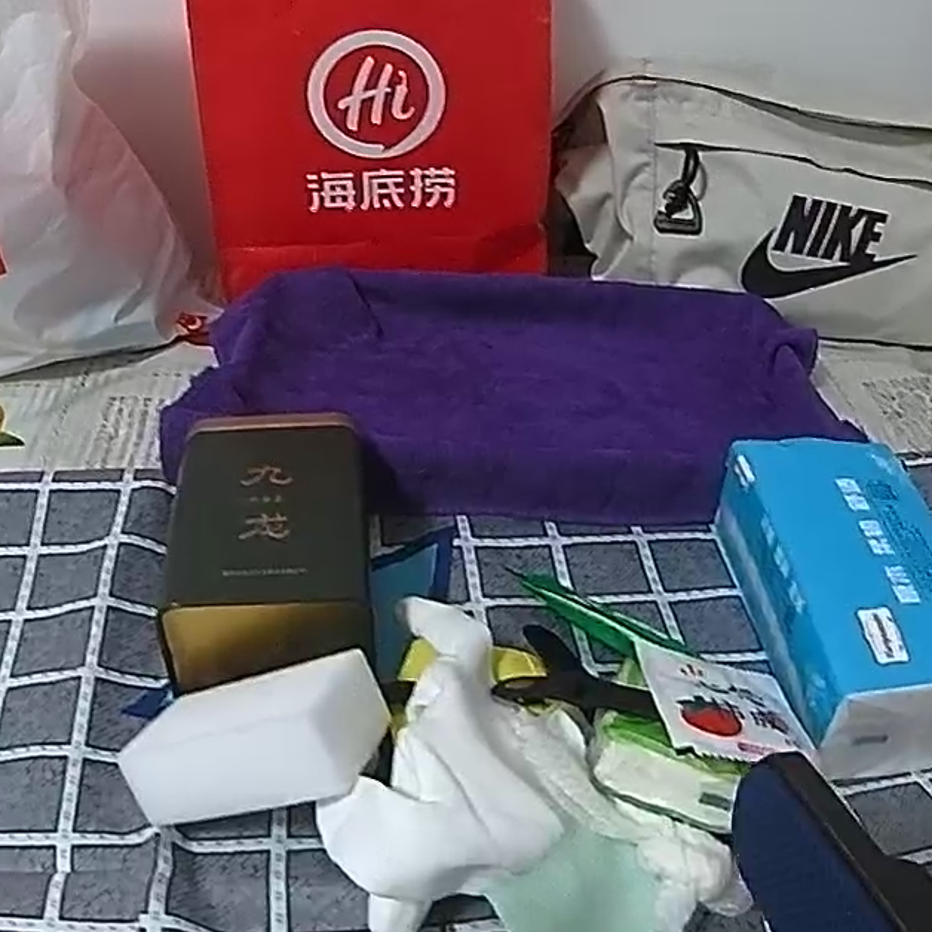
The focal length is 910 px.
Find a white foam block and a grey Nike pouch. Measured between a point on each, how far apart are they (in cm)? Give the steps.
White foam block: pixel (284, 736), depth ≈ 27.7 cm
Grey Nike pouch: pixel (687, 174), depth ≈ 56.5 cm
Difference across the image ≈ 38.5 cm
Depth difference = 56.5 - 27.7 = 28.8 cm
Total distance = sqrt(difference across the image^2 + depth difference^2) = sqrt(38.5^2 + 28.8^2) = 48.1 cm
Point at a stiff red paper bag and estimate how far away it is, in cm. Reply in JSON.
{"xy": [367, 52], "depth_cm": 51.6}
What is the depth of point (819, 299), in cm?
57.1
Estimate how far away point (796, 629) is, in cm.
32.8
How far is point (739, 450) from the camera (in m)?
0.397
